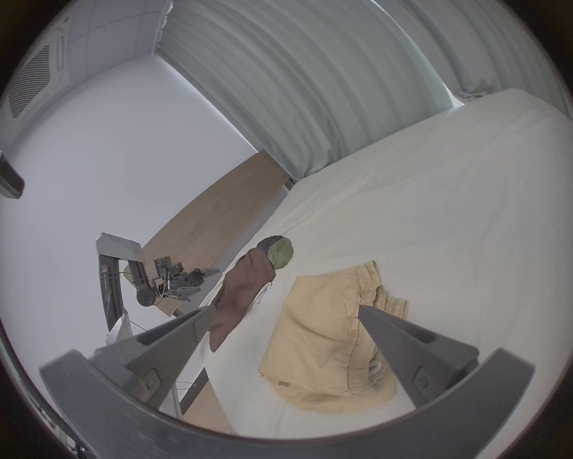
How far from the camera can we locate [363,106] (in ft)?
2.56

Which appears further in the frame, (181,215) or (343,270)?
(181,215)

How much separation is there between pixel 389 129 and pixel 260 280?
3.917 ft

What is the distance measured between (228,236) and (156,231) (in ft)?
1.61

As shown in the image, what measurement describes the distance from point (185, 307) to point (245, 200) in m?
0.86

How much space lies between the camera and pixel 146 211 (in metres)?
0.79

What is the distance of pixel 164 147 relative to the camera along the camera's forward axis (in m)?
0.91

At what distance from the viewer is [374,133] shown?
34.58 inches

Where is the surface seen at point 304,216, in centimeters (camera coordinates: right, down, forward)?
(8.9, -6.1, 71.7)

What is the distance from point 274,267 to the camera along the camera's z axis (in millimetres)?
570

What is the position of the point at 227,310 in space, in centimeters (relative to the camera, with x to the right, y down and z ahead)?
(-20.9, 28.9, 49.9)

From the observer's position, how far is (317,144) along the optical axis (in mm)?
1139

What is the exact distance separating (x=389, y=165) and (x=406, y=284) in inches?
21.01

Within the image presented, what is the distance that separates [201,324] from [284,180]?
4.854ft

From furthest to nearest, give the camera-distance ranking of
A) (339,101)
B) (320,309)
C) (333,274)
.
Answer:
(339,101) → (333,274) → (320,309)

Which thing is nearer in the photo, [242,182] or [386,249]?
[386,249]

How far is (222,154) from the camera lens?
3.953ft

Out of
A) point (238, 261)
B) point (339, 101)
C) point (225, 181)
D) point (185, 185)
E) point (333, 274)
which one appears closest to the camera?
point (333, 274)

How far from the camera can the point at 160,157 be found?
0.89 metres

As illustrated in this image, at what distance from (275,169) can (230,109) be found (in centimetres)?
72.9

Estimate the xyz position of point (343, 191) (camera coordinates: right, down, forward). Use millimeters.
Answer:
(258, -172, 658)

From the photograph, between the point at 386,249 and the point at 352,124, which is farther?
the point at 352,124

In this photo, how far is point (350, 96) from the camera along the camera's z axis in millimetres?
774
